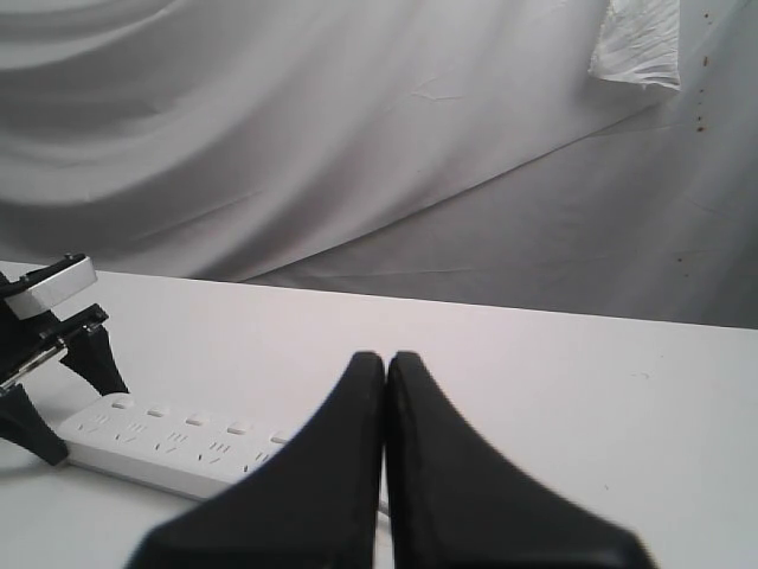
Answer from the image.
For a student exercise: find the displacement, in the gripper frame, from the fingertips to the power strip at pixel (142, 445). Give it in cm.
18.3 centimeters to the left, 22.6 centimeters down, 28.4 centimeters forward.
